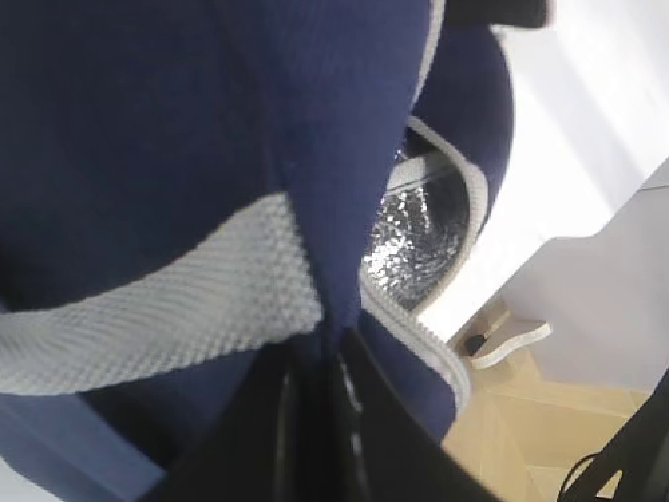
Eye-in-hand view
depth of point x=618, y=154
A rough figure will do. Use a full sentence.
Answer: The image puts point x=618, y=154 at a depth of 525 millimetres.
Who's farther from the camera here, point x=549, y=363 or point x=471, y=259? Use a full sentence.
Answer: Of the pair point x=549, y=363 and point x=471, y=259, the one farther out is point x=549, y=363.
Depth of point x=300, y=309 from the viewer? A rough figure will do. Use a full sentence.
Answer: From where the picture was taken, point x=300, y=309 is about 97 millimetres away.
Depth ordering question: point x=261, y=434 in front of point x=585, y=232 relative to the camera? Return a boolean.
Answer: True
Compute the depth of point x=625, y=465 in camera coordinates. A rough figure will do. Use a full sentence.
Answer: The distance from the camera to point x=625, y=465 comes out to 554 millimetres.
